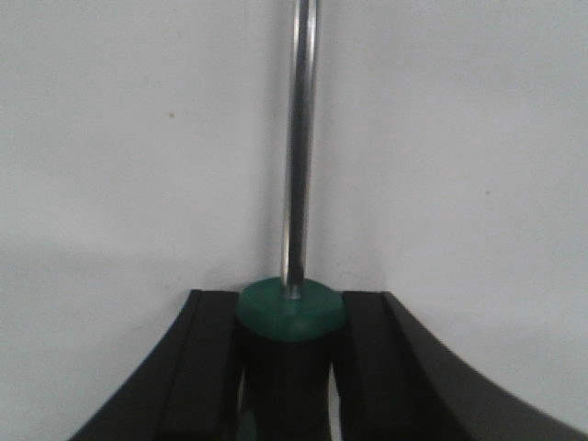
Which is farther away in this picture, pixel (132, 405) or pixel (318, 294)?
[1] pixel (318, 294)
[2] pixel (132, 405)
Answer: [1]
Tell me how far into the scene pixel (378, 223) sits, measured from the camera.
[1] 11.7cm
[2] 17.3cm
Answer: [1]
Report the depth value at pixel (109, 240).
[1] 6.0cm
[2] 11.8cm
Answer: [2]
